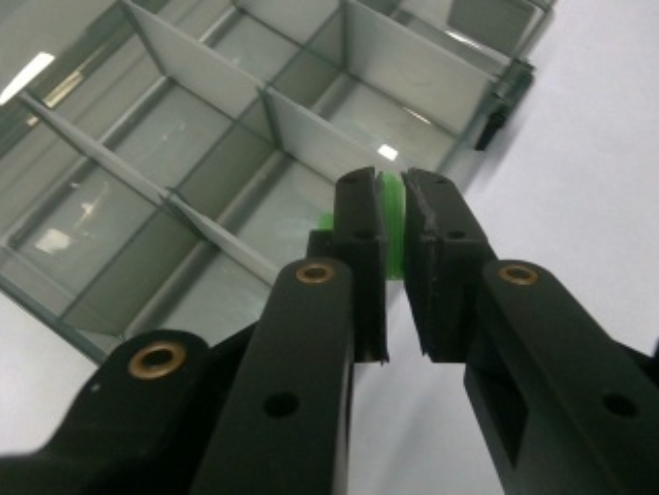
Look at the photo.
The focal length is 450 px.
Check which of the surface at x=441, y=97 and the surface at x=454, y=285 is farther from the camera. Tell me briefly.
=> Looks like the surface at x=441, y=97.
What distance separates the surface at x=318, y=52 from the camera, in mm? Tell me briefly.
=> 168 millimeters, roughly.
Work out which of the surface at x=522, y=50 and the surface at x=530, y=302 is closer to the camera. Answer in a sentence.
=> The surface at x=530, y=302 sits closer.
